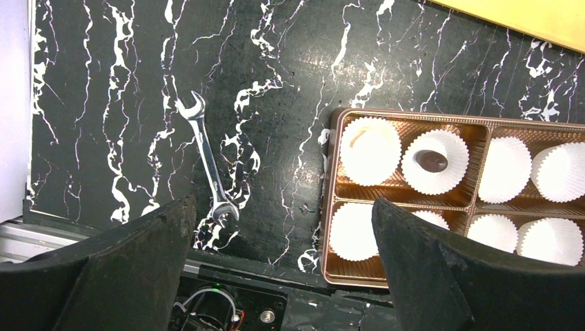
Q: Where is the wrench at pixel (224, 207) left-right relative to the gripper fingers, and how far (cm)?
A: Around 7.9 cm to the left.
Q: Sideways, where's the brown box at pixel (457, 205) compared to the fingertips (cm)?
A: That's 19.5 cm to the right.
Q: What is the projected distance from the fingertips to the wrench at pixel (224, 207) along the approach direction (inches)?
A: Approximately 5.0 in.
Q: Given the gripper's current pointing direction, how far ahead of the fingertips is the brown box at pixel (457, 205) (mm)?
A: That'd be 100 mm.
